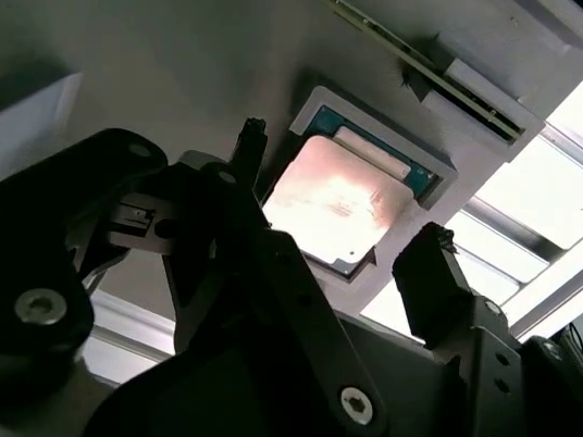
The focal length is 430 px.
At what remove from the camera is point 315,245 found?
16.2 centimetres

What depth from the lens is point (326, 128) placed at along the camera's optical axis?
140mm

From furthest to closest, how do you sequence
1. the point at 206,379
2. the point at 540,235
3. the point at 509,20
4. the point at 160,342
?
the point at 160,342
the point at 540,235
the point at 509,20
the point at 206,379

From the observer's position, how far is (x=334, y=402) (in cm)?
6.1

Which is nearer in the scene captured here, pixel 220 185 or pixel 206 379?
pixel 206 379

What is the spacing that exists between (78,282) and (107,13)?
10.3 cm

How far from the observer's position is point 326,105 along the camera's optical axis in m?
0.135

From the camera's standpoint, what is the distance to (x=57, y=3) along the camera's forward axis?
13.5 cm

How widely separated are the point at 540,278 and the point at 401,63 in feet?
0.401

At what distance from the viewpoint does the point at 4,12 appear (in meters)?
0.137

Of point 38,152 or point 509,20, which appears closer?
point 509,20

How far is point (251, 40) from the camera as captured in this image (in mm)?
137

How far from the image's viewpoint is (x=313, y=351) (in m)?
0.068

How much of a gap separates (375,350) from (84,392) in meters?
0.050

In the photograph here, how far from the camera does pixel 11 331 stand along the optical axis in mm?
57

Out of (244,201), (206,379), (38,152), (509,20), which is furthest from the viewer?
(38,152)

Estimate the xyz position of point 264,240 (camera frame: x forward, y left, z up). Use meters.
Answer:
(0.090, 0.005, -0.005)

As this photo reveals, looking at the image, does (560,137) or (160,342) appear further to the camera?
(160,342)

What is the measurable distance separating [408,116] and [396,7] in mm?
35

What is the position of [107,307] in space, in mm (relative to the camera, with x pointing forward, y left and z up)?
(216, 91, -44)

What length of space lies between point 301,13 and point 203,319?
95 mm

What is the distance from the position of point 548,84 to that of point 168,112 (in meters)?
0.128

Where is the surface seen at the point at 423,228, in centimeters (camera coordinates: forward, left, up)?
(14.1, -4.4, -0.3)
